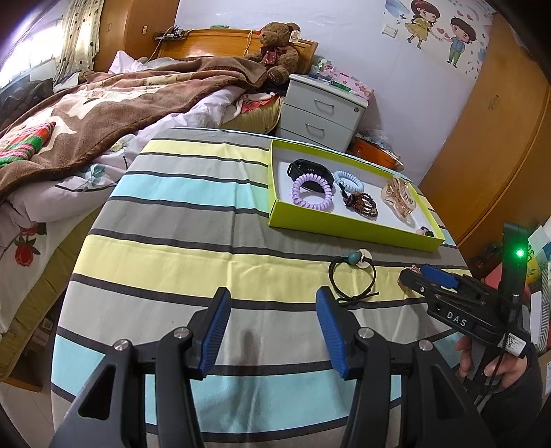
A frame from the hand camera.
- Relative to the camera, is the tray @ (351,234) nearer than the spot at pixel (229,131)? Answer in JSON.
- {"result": true}
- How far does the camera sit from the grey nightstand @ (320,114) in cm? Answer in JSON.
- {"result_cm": 88.4}
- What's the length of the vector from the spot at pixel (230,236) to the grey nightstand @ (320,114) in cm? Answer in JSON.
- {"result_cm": 94.9}
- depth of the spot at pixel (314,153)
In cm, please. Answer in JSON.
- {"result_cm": 30.6}
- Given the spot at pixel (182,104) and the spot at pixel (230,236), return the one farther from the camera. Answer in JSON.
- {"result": "spot at pixel (182,104)"}
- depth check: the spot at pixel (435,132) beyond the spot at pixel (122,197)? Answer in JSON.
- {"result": true}
